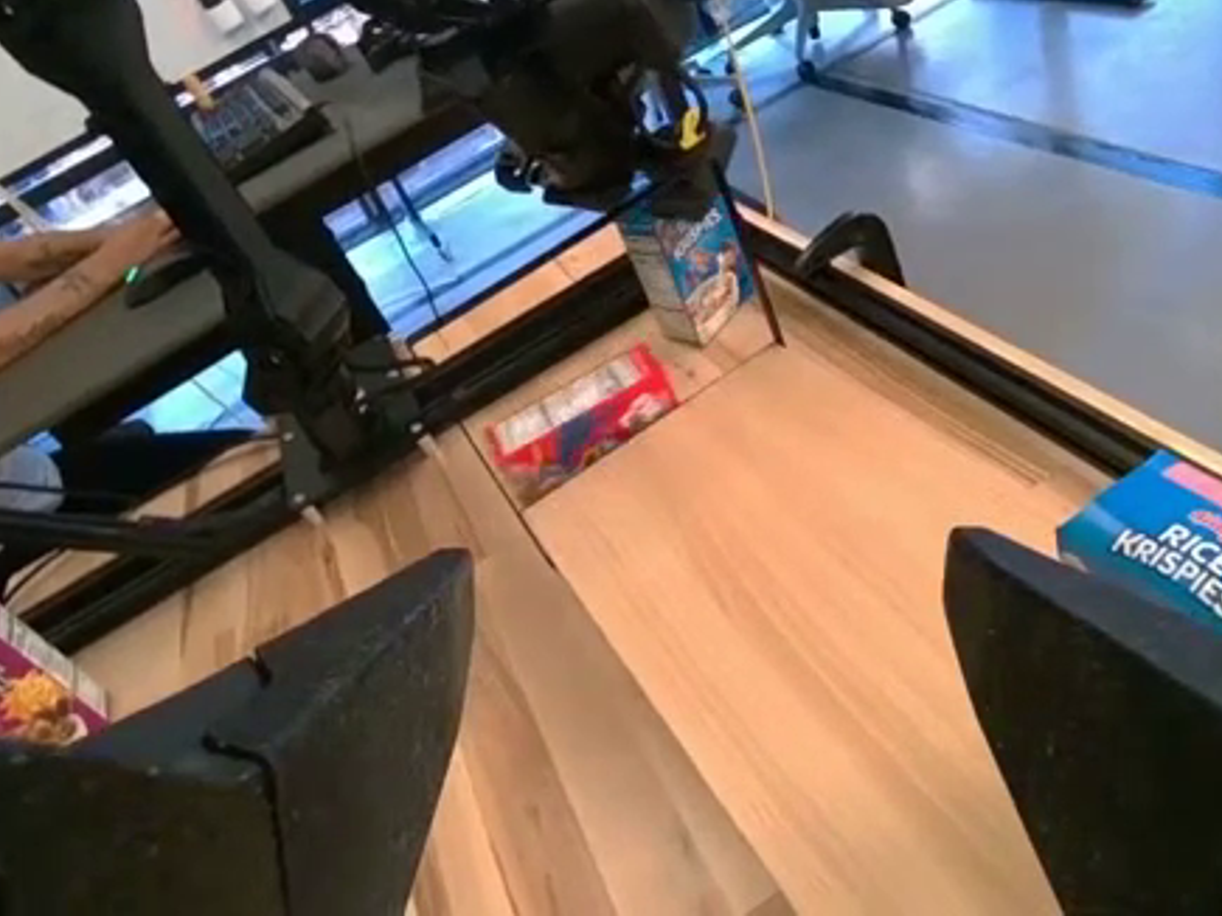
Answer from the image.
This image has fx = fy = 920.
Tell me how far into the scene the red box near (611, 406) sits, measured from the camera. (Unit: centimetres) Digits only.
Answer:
58.1
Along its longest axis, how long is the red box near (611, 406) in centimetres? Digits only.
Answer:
12.1
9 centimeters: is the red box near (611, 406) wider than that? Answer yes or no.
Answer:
no
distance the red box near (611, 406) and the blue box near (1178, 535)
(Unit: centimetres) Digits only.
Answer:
37.8
